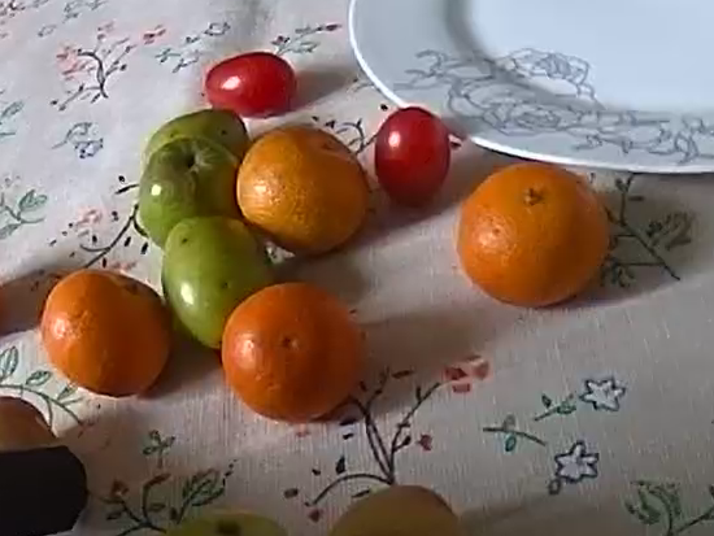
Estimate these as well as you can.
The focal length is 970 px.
1. What's the actual width across the bigger orange at (297, 177)?
(A) 35mm
(B) 25mm
(C) 18mm
(D) 13mm
A
2. How far from the bigger orange at (297, 177) is the green fruit at (218, 265)?
(A) 31mm
(B) 61mm
A
